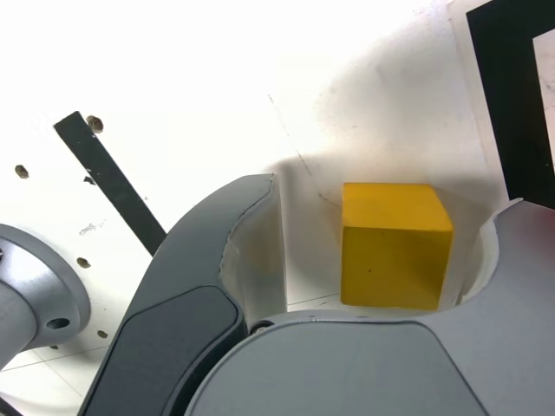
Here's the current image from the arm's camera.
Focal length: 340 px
Q1. Give the depth of the yellow cube seen at (395, 246) relative to the camera. Report lengths in cm. Answer in a sentence.
A1. The depth is 12.7cm.

Q2. Tell which is farther away: point (433, 14) or point (395, 146). Tell me briefly.
A2. Looks like point (395, 146).

Q3. Distance of point (35, 97) from the lens? Report lengths in cm. Tell me briefly.
A3. Maybe 17.0cm.

Q4. What's the depth of point (54, 176) in this frame? Report lengths in cm. Tell me briefly.
A4. Approximately 19.2cm.

Q5. Need depth of point (414, 341) from the camera. Report lengths in cm. Tell me briefly.
A5. Somewhere near 5.6cm.

Q6. distance camera point (473, 31)
Report lengths in cm. Answer in a sentence.
A6. Point (473, 31) sits about 12.3cm away.

Q7. Compute the depth of point (168, 205) in camera coordinates. Report lengths in cm. Answer in a sentence.
A7. The camera is 18.7cm from point (168, 205).

